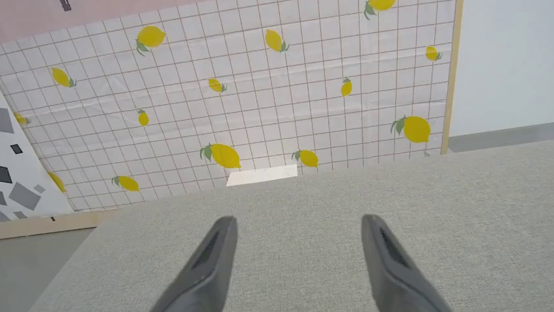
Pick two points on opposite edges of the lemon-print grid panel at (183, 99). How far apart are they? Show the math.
Real span ≈ 123.8 cm
Endpoints: (21, 126), (451, 55)
Span in pixels = √((451 − 21)² + (126 − 55)²) = 436 px
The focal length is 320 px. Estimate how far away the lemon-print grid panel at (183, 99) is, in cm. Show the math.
Depth = focal length × real span ÷ span in pixels = 320 × 123.8 ÷ 436 = 90.9 cm
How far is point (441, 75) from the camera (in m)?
0.866
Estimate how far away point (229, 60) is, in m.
0.841
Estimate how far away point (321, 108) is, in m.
0.915
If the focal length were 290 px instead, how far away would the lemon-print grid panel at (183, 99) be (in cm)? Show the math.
Depth = focal length × real span ÷ span in pixels = 290 × 123.8 ÷ 436 = 82.3 cm
